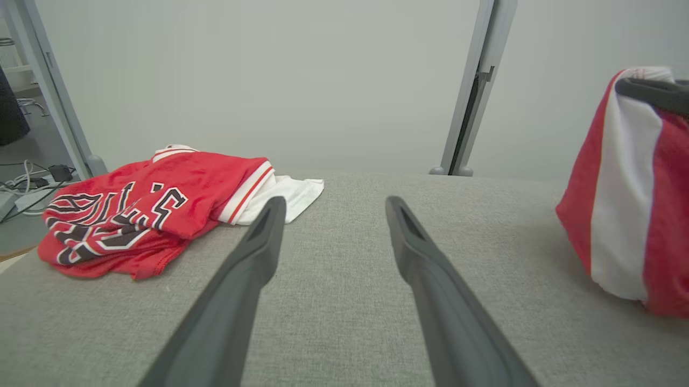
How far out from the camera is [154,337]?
17.7cm

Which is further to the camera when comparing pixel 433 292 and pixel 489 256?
pixel 489 256

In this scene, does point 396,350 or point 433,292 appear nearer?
point 433,292

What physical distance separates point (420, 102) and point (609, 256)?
1.687 feet

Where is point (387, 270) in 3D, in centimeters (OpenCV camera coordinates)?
(4.0, 7.4, 23.0)

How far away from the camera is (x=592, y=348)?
0.572ft

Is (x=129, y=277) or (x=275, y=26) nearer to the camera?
(x=129, y=277)

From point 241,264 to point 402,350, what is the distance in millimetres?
151

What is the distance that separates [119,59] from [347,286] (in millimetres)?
745

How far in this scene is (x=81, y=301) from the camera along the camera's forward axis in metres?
0.200

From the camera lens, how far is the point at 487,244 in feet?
0.861

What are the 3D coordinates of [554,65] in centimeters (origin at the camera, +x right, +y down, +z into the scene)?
(49.2, -28.1, 58.2)

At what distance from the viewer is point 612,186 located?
176 mm

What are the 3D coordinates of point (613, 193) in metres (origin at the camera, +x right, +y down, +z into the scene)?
(0.194, 0.005, 0.177)

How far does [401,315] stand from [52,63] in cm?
92.9

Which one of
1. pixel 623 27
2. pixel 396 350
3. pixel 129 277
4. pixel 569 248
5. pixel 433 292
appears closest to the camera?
pixel 433 292

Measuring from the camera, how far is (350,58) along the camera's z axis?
0.587 meters

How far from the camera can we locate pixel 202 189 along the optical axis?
0.278 meters

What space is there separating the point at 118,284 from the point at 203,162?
144 mm

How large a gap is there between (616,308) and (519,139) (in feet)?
1.893

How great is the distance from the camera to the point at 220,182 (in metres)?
0.287

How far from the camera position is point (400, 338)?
0.180 meters

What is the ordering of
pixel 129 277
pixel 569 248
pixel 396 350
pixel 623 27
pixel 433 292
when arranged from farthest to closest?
1. pixel 623 27
2. pixel 569 248
3. pixel 129 277
4. pixel 396 350
5. pixel 433 292
